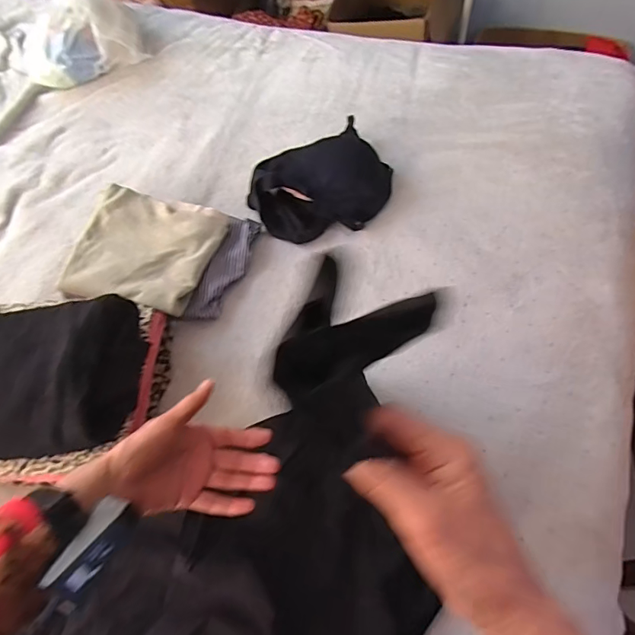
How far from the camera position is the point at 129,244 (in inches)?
23.87

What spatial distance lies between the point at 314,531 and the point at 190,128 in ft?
2.253

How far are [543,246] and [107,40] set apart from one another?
2.734 feet

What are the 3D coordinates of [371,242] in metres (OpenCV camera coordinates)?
(0.077, -0.107, 0.635)

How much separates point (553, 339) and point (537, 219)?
188 mm

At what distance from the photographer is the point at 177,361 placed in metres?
0.567

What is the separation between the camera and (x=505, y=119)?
28.67 inches

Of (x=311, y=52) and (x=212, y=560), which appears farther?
(x=311, y=52)

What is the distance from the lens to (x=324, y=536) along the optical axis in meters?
0.446

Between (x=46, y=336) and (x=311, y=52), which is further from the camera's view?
(x=311, y=52)

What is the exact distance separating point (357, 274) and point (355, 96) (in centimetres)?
38.5

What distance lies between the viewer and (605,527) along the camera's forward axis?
452 mm

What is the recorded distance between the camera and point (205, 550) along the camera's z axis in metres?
0.435

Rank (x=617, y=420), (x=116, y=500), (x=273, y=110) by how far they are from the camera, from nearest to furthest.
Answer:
1. (x=116, y=500)
2. (x=617, y=420)
3. (x=273, y=110)

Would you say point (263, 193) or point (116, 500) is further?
point (263, 193)

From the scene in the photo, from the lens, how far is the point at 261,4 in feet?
4.639

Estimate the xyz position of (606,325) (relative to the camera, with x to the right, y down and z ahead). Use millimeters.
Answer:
(359, 10, 552)

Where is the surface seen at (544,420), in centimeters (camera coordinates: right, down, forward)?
(25.5, 11.6, 50.1)

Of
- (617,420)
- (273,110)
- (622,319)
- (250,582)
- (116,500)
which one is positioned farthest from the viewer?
(273,110)

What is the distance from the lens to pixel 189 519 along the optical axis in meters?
0.450

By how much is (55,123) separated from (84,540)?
0.772 meters

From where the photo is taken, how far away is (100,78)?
850 millimetres

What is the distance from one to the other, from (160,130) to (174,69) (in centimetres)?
17.1
